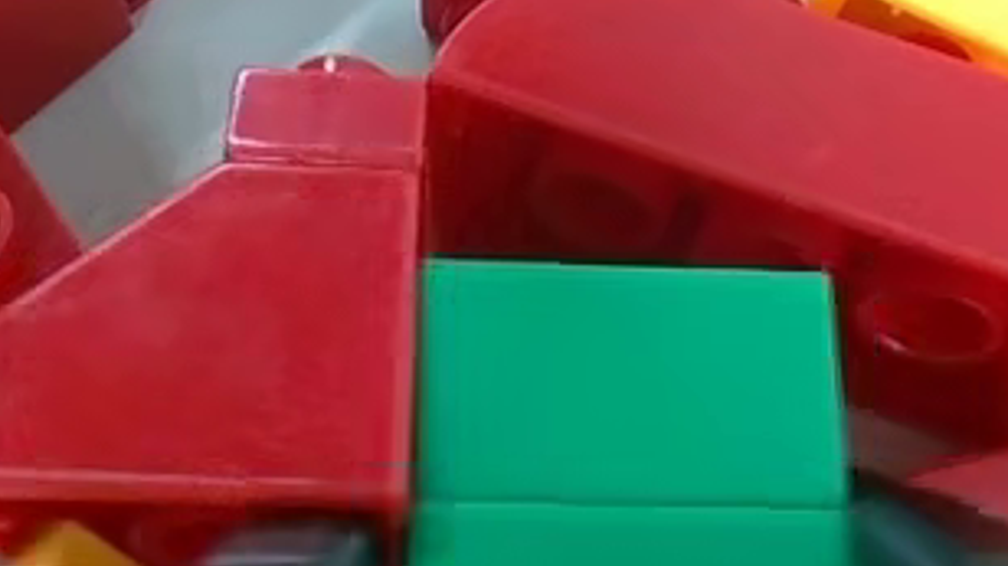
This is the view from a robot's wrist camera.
The actual length of the green block at (577,384) is close to 3.0 cm.
In reality, the green block at (577,384) is 1.8 cm wide.
